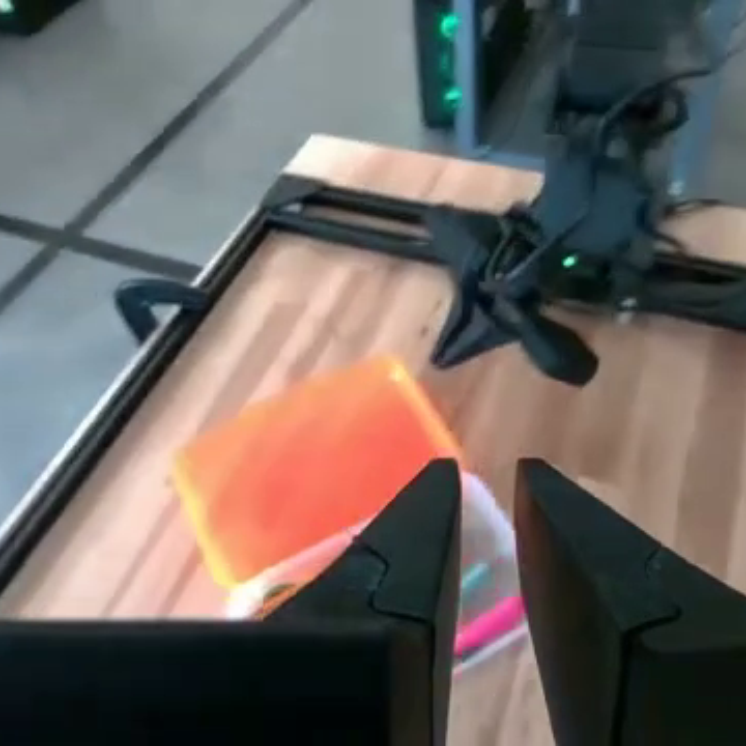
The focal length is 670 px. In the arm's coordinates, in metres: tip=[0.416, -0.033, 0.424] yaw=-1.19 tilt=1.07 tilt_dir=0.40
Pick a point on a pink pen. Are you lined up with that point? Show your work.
Pink pen: at (496, 622)
Where the gripper would land if lowered straight down: below the image
Offset right in the image ≈ 0.026 m
Offset up in the image ≈ 0.135 m
Image right, in the arm's axes = (cos(yaw), sin(yaw)) = (cos(-1.19), sin(-1.19)) = (0.372, -0.928)
Image up, in the arm's axes = (-sin(yaw), cos(yaw)) = (0.928, 0.372)
Move = offset right · image right + offset up · image up = 0.026 · (0.372, -0.928) + 0.135 · (0.928, 0.372) = (0.135, 0.026) m
Target = tip + move = (0.416, -0.033) + (0.135, 0.026) = (0.551, -0.007) m
Length of the move = √(0.135² + 0.026²) = 0.137 m
Lined up (within 0.02 m)? 0.137 ≥ 0.02, so no
